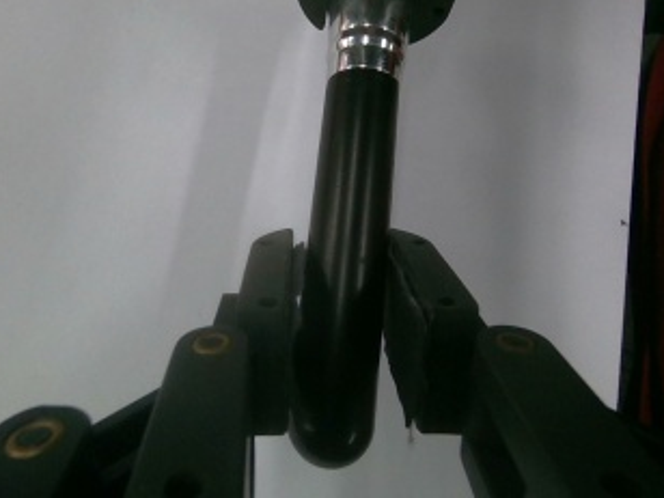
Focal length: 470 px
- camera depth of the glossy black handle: 9.0 centimeters.
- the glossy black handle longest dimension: 7.8 centimeters.
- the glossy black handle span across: 1.6 centimeters.
